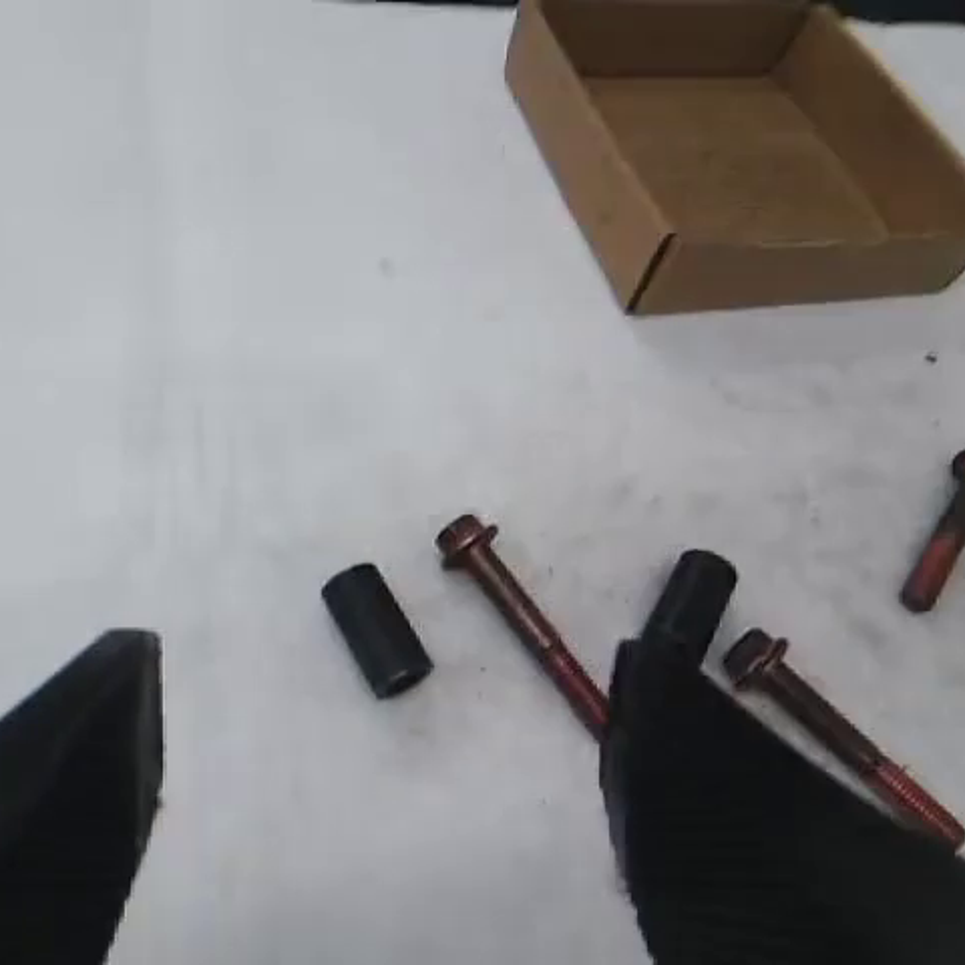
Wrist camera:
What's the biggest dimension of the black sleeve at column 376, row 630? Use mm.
~37 millimeters.
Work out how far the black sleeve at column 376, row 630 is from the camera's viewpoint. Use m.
~0.267 meters.
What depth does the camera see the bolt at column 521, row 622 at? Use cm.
~28.2 centimeters.
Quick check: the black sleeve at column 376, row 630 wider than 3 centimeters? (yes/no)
No.
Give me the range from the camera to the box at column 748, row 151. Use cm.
~45.5 centimeters.
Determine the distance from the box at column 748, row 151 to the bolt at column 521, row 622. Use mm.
~283 millimeters.
